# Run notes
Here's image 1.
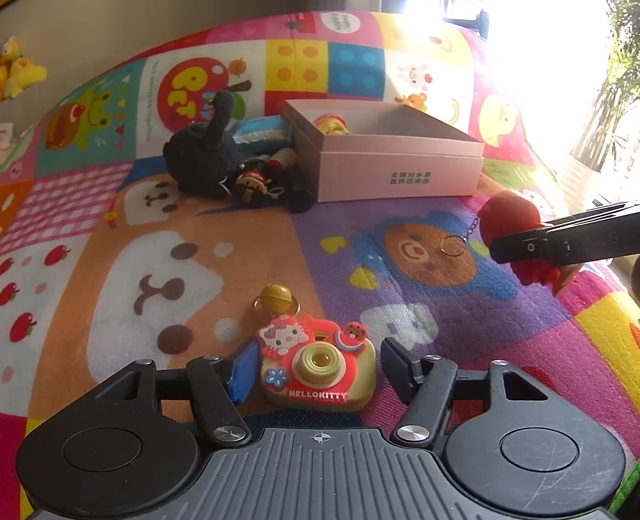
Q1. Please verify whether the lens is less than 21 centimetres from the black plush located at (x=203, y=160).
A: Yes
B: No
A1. B

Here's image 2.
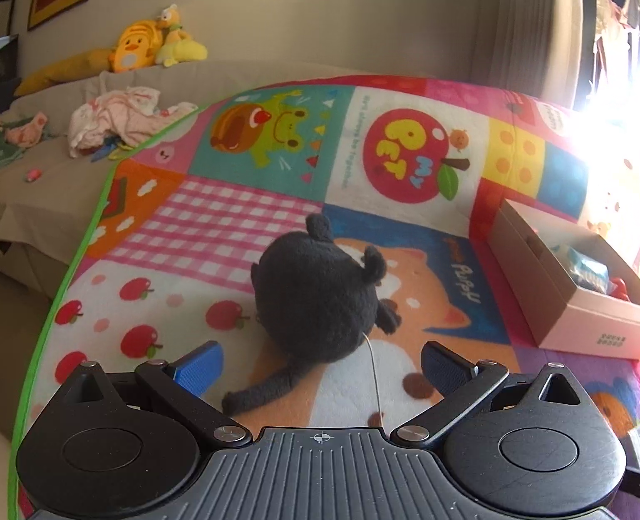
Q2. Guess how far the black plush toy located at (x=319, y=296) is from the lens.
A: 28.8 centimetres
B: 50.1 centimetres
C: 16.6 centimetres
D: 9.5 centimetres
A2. C

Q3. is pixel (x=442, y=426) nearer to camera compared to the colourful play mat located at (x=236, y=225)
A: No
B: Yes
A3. B

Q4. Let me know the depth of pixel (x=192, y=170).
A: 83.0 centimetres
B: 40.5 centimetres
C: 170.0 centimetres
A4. B

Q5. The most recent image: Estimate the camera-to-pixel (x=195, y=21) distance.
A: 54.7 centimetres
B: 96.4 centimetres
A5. B

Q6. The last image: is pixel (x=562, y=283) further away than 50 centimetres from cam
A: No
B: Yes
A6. A

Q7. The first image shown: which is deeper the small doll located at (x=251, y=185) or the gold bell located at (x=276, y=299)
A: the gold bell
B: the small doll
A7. B

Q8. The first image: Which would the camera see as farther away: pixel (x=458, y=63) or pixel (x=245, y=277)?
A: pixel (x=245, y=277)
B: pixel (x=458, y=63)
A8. B

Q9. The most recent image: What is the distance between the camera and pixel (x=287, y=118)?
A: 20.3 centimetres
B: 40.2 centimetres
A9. B

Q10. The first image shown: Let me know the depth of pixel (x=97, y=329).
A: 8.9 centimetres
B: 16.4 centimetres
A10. B

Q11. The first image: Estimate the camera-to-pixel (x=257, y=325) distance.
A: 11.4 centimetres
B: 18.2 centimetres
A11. B

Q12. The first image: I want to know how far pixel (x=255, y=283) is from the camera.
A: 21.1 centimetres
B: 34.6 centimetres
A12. A

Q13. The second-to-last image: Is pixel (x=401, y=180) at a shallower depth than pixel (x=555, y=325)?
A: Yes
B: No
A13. B

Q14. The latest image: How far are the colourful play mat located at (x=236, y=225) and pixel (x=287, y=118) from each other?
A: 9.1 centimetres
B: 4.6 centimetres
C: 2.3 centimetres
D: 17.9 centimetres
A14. D

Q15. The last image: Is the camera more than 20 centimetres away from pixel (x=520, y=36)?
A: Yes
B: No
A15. A

